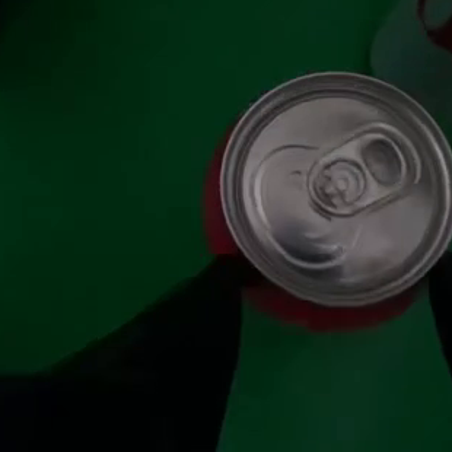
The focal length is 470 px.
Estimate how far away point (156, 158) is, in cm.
22.6
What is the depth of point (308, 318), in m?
0.113
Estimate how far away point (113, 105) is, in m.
0.227
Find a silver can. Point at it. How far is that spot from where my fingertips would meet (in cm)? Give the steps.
Where the fingertips would meet: at (331, 277), depth ~ 11.0 cm
Silver can: at (340, 180), depth ~ 10.0 cm
Ahead = object depth - fingertip depth = 10.0 - 11.0 = -1.0 cm
Right of the fingertips ~ 0.1 cm
Down from the fingertips ~ -2.2 cm
Distance = sqrt(ahead**2 + right**2 + down**2) = sqrt((-1.0)**2 + 0.1**2 + (-2.2)**2) = 2.4 cm
